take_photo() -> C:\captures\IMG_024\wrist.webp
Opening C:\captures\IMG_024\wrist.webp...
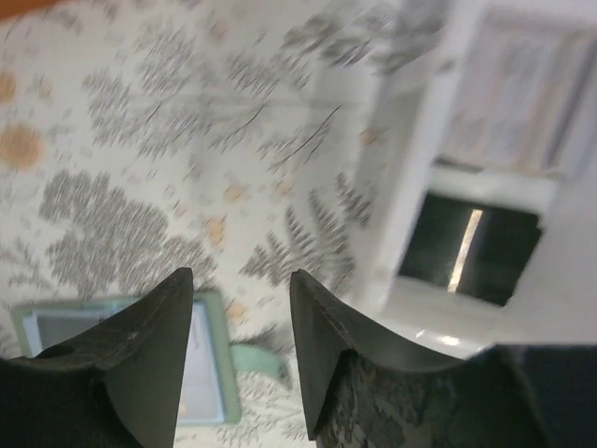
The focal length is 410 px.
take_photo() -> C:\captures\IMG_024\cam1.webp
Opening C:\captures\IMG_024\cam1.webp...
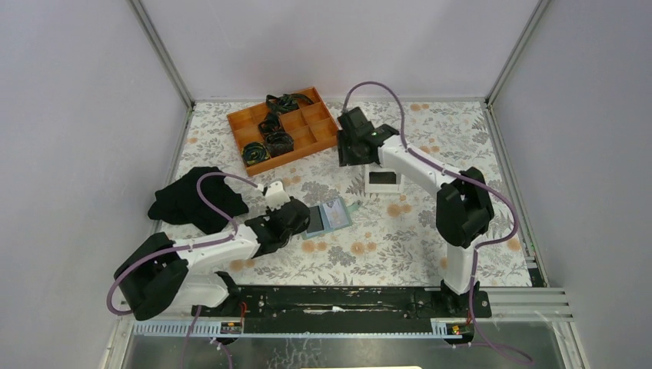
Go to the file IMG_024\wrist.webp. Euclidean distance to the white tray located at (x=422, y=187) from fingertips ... 8.4 cm
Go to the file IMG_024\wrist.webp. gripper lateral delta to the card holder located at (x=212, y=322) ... left 2.0 cm
